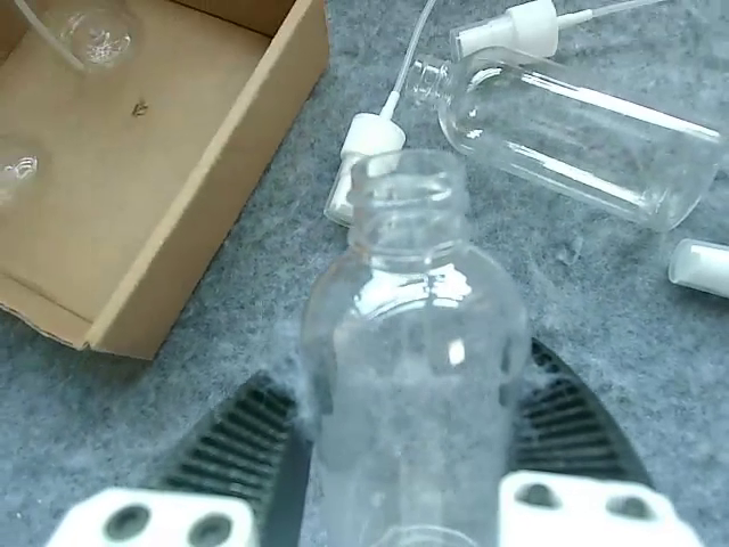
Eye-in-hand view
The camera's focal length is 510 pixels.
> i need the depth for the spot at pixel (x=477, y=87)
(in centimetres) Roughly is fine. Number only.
22
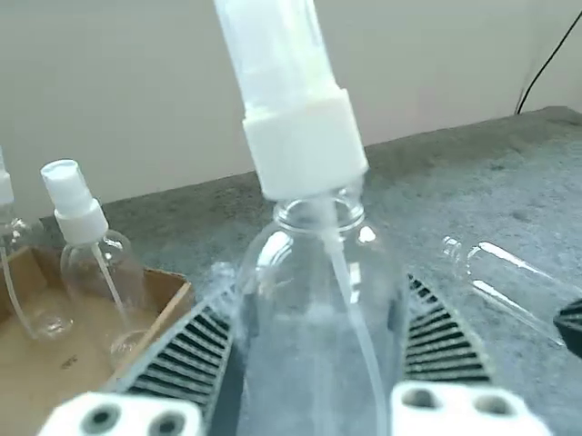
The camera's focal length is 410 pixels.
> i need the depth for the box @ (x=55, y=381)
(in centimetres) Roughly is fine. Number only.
28
